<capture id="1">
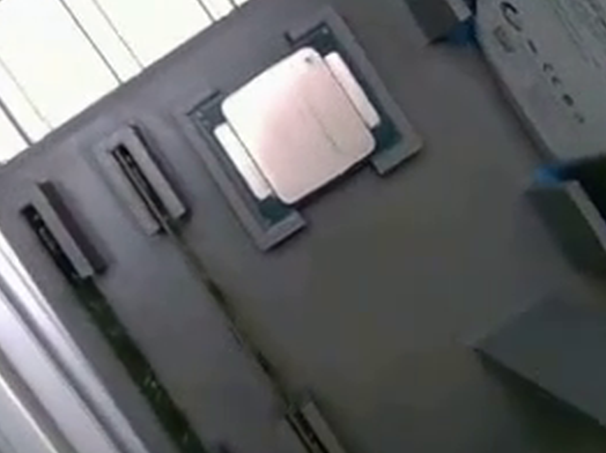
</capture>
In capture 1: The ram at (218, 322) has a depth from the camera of 12.5 in.
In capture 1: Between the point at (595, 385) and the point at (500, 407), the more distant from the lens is the point at (500, 407).
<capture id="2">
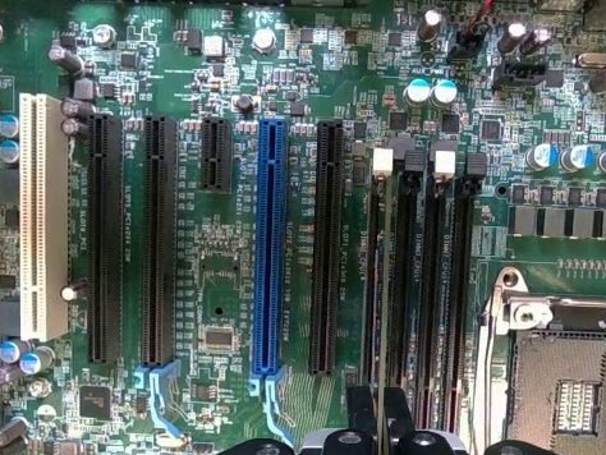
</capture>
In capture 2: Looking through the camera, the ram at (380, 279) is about 7.1 in away.
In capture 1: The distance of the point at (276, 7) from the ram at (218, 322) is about 4.4 in.
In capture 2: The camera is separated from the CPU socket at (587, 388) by 6.9 in.
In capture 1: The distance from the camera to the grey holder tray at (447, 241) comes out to 12.8 in.
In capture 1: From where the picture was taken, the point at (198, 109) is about 12.1 in away.
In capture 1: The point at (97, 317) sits 12.4 in from the camera.
